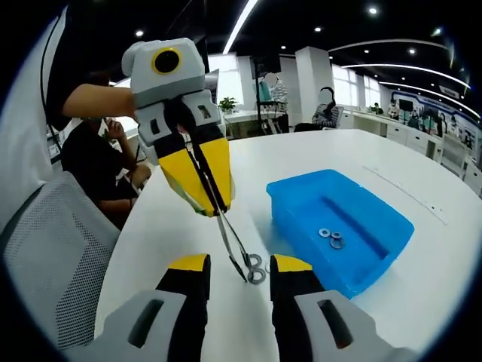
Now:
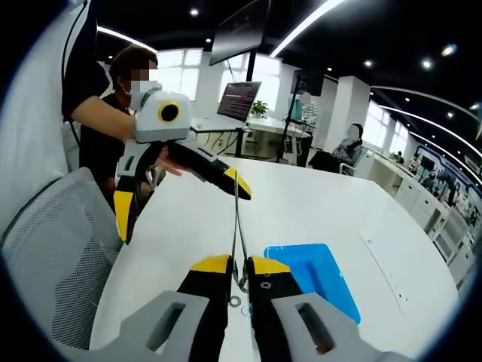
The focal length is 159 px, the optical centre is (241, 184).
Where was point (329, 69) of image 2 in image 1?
[283, 47]
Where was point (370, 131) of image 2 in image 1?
[341, 94]
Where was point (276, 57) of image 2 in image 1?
[230, 53]
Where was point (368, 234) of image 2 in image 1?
[372, 165]
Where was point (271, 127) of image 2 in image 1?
[244, 116]
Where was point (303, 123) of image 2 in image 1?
[274, 102]
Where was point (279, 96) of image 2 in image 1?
[244, 88]
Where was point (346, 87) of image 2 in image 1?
[305, 58]
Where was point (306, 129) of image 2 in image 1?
[278, 108]
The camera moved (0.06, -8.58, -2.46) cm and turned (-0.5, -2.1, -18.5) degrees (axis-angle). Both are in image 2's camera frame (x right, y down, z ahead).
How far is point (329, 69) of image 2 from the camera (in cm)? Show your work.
In image 1: (283, 47)
Lens distortion: too large to triangulate
Estimated depth ≈ 295.6 cm
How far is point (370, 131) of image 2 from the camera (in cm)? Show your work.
In image 1: (341, 94)
Lens distortion: too large to triangulate
Estimated depth ≈ 368.8 cm
